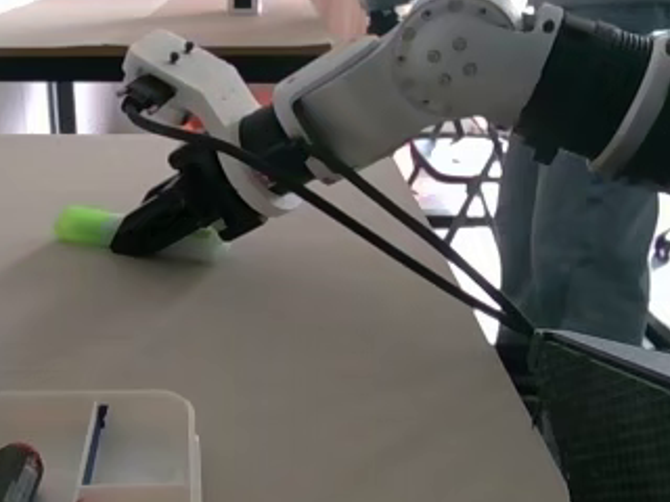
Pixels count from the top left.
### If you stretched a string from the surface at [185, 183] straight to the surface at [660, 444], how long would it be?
42.2 cm

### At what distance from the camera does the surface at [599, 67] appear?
40.8 cm

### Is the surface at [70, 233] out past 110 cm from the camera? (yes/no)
no

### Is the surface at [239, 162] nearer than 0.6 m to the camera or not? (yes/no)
yes

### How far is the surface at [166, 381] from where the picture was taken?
38.7 cm

